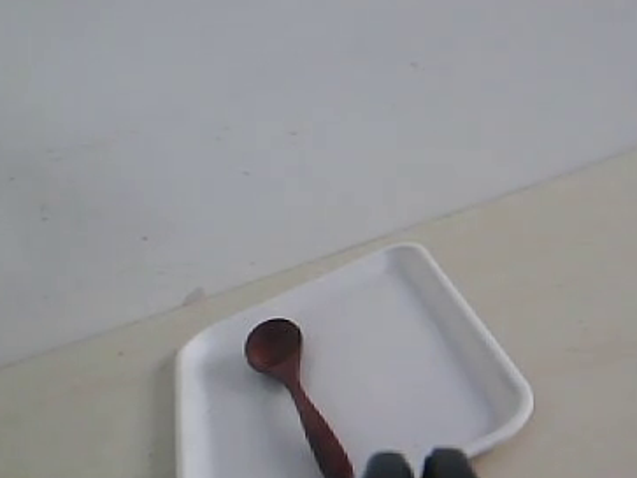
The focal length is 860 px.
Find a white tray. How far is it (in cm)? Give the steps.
Pixel: (407, 375)
Edges: (178, 470), (482, 323)
Span in the image = √((482 − 178)² + (470 − 323)²) = 338 px
True span ≈ 19.5 cm
Distance from the camera = focal length × true span ÷ span in the image = 860 × 19.5 ÷ 338 = 49.6 cm
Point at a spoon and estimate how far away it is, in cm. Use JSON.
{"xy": [274, 345], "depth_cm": 57.2}
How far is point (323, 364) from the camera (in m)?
0.56
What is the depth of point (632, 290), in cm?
51.5
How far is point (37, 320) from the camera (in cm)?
71.4
